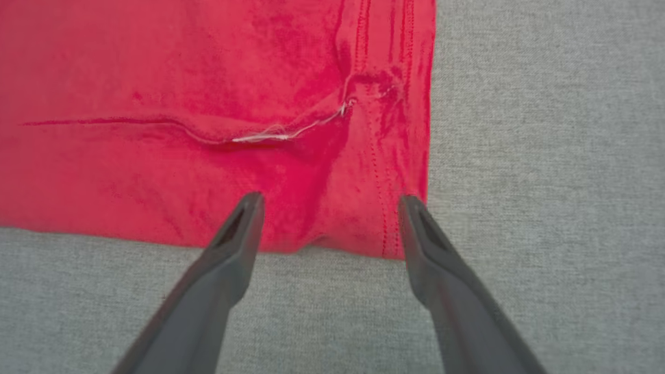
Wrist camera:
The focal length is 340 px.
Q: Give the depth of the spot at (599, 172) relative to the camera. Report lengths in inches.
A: 6.0 in
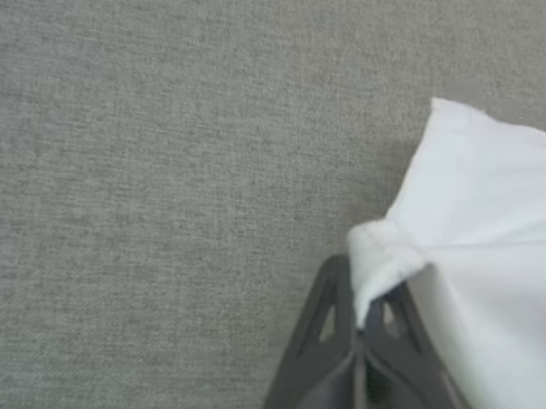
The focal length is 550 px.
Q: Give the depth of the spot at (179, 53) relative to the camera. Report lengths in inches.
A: 7.5 in
